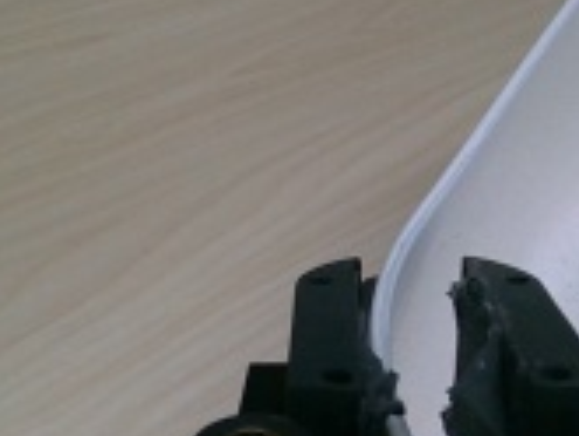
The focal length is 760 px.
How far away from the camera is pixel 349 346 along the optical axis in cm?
8.6

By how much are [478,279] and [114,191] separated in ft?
0.732

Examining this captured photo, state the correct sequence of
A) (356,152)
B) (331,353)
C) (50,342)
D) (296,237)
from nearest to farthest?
(331,353) < (50,342) < (296,237) < (356,152)

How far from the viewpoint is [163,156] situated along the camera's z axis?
323mm

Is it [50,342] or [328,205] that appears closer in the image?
[50,342]

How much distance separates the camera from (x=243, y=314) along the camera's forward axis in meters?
0.269

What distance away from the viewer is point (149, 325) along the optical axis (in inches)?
10.36

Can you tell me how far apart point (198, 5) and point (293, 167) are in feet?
0.420

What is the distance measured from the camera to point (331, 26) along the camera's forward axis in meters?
0.401

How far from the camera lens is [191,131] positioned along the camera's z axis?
1.099 ft

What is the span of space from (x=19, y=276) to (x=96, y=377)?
53 mm

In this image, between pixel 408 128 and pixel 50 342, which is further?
pixel 408 128

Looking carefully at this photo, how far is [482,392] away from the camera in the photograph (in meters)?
0.088

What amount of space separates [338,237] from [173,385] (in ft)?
0.292

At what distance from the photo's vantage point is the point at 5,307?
265 millimetres

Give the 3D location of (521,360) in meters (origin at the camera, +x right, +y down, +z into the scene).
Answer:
(0.025, 0.015, 0.079)

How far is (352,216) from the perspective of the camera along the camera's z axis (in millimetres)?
306

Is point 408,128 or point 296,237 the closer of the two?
point 296,237

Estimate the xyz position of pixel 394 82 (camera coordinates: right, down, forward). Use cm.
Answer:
(5.1, -6.4, 37.1)

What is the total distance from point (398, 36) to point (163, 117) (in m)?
0.134

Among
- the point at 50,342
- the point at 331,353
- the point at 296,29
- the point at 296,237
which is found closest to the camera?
the point at 331,353

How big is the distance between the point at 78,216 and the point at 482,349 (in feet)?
0.759

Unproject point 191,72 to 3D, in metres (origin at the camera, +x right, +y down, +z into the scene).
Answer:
(-0.045, -0.067, 0.365)
